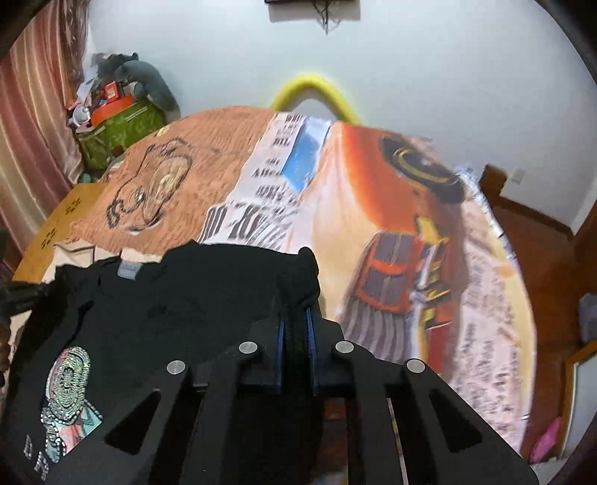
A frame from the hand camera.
Comparing the spot at pixel <470, 373> with the spot at pixel <384, 221>, the object at greater depth is the spot at pixel <384, 221>.
The direct distance between the spot at pixel <317, 85> and the spot at pixel <384, 221> works out to 98.1 centimeters.
Relative to the camera, the spot at pixel <447, 292> sits at a depth of 17.7 centimeters.
The estimated depth of the spot at pixel <468, 237> from the camera is 21.9 centimeters.
In this photo, of the spot at pixel <116, 296> and the spot at pixel <284, 126>, the one closer to the camera is the spot at pixel <116, 296>.
